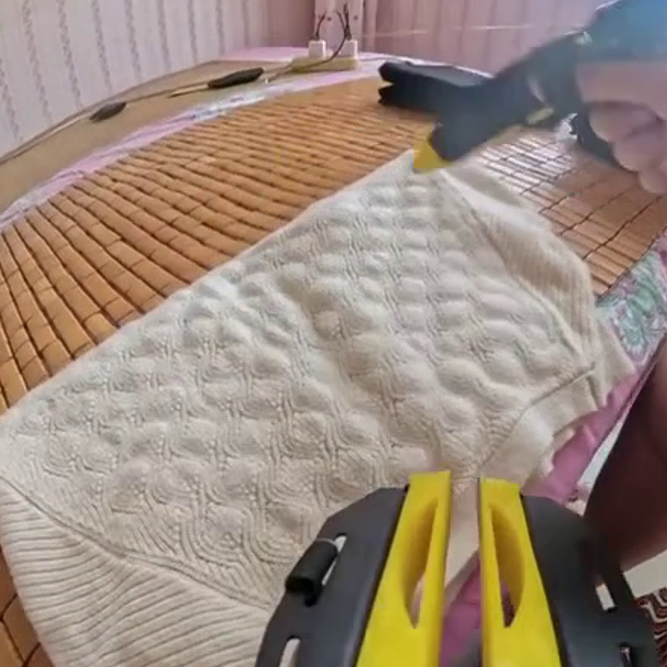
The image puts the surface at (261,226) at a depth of 0.462 meters.
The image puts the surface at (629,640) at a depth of 0.048 meters.
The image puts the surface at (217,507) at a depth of 0.212 meters.
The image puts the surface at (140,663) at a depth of 0.158 meters.
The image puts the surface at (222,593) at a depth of 0.178 meters.
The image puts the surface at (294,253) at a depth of 0.347 meters.
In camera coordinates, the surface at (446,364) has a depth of 0.261 meters.
